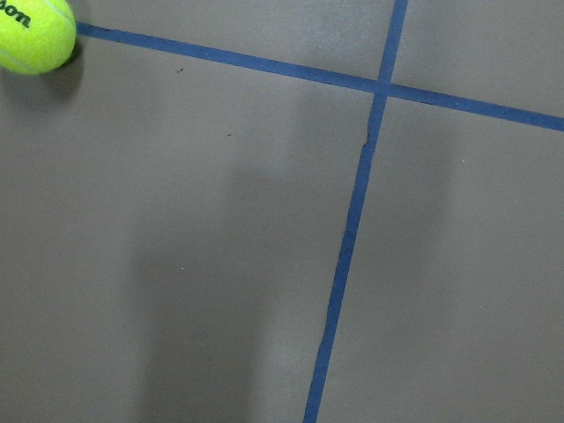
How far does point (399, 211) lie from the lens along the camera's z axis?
1.036 ft

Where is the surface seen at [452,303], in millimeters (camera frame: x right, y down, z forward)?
(130, 72, 313)

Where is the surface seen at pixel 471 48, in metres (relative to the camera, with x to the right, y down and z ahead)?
(0.147, -0.125, 0.316)

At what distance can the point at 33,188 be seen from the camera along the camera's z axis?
0.329 m

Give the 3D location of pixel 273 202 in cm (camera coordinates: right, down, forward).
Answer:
(-0.7, -0.6, 32.0)

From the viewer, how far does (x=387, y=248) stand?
0.316 meters

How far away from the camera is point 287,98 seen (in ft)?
1.054

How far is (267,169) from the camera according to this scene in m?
0.321

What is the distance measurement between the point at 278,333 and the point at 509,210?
202 millimetres

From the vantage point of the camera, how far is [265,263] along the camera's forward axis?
32.0cm

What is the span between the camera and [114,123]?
0.327 metres

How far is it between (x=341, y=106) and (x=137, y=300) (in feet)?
0.731

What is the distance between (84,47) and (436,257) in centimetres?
32.6

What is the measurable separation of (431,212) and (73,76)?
1.000 ft

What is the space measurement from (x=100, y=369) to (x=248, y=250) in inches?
6.00

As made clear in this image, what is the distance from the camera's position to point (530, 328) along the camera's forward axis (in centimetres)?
31.0

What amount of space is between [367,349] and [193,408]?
144 millimetres

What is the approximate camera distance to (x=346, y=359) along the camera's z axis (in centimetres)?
31.5
